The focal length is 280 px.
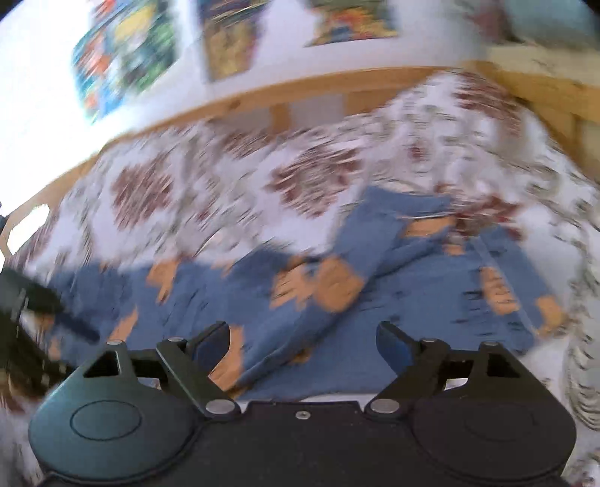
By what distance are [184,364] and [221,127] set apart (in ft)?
2.216

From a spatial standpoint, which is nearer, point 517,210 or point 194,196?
point 517,210

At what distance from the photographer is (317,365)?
8.00 inches

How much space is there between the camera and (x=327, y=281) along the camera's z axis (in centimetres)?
24.5

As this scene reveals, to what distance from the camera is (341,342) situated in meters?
0.219

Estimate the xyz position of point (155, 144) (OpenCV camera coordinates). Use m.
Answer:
(-0.357, -0.275, 0.565)

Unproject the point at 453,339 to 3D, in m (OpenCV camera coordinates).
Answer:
(0.114, 0.062, 0.183)

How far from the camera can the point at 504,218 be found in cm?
22.9

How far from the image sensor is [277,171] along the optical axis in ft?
1.543

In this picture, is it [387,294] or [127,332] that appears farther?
[127,332]

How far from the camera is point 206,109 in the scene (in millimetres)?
642

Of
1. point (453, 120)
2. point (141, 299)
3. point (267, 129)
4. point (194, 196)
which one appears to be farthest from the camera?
point (267, 129)

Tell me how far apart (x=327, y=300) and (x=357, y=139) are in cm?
37.8

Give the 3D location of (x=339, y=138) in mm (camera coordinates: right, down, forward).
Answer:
(73, -241, 527)

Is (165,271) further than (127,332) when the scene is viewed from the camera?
Yes

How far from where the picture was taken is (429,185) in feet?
1.137

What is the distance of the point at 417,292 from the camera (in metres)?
0.235

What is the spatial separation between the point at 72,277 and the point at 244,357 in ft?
1.180

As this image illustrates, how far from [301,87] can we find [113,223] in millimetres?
526

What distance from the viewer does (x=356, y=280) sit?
0.247 m

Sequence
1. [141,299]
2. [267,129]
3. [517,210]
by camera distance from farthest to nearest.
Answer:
[267,129]
[141,299]
[517,210]

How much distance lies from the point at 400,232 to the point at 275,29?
651 mm

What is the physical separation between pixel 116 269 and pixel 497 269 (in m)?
0.494
